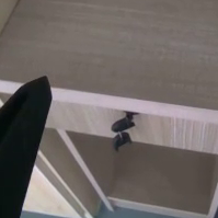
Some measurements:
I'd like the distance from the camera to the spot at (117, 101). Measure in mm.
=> ~395mm.
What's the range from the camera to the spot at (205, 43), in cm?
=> ~41.1cm.
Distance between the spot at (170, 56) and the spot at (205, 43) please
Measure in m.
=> ~0.046m.
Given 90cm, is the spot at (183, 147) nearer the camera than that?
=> Yep.
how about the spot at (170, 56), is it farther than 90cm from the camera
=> Nope.
